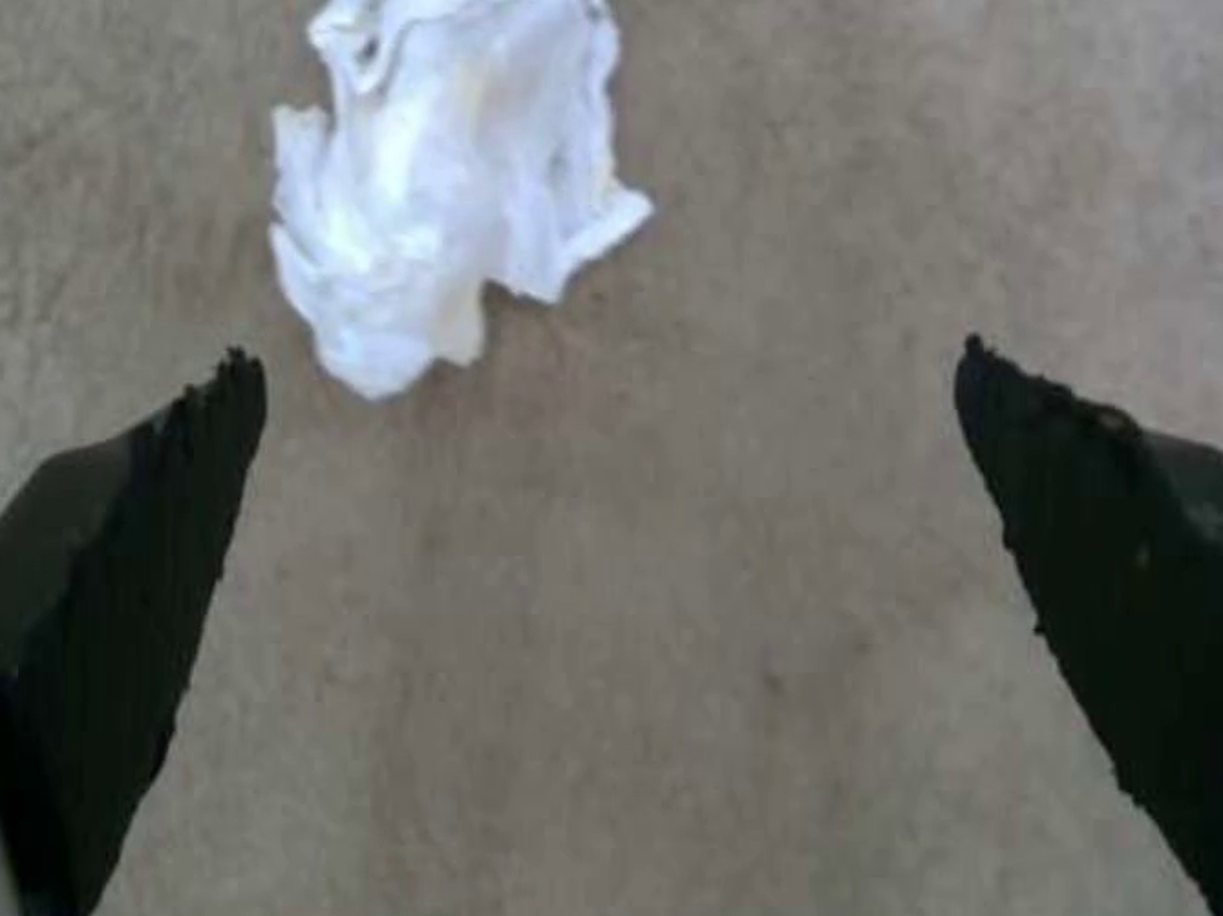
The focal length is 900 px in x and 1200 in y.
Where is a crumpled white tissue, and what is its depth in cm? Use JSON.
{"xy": [454, 101], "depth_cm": 20.9}
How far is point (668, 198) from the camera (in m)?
0.244
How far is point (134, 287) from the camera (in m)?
0.228
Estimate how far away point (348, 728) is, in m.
0.215
